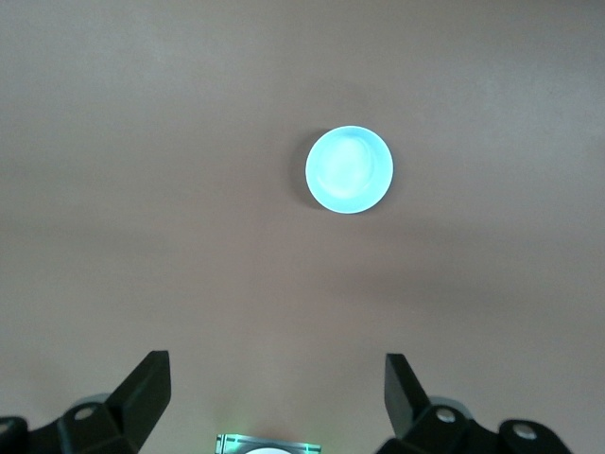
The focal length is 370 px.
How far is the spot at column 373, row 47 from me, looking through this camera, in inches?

19.6 in.

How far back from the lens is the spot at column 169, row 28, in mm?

487 mm.

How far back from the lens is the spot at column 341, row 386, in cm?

62.8 cm.

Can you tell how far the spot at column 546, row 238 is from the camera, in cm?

56.8 cm.

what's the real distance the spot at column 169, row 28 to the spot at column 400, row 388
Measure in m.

0.532 m.

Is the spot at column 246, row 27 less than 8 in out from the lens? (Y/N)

N.

